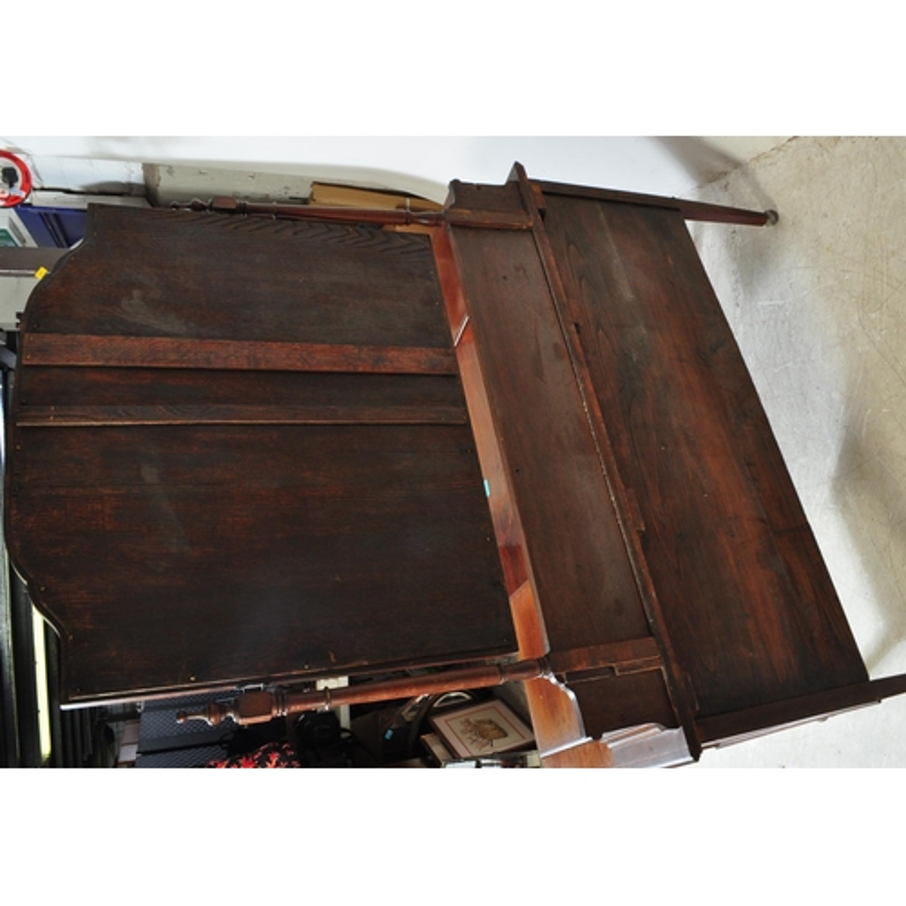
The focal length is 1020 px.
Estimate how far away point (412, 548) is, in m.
1.474
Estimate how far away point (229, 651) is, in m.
1.356
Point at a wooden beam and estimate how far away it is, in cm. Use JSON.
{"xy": [232, 356], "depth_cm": 153.2}
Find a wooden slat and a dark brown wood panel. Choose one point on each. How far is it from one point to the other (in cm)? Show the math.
Wooden slat: at (606, 446), depth: about 162.2 cm
Dark brown wood panel: at (698, 461), depth: about 173.0 cm
Difference across the image: about 17.4 cm
Depth difference = 173.0 - 162.2 = 10.8 cm
Total distance = sqrt(difference across the image^2 + depth difference^2) = sqrt(17.4^2 + 10.8^2) = 20.5 cm
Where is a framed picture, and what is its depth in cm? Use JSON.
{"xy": [481, 729], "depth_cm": 315.6}
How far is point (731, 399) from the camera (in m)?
1.826
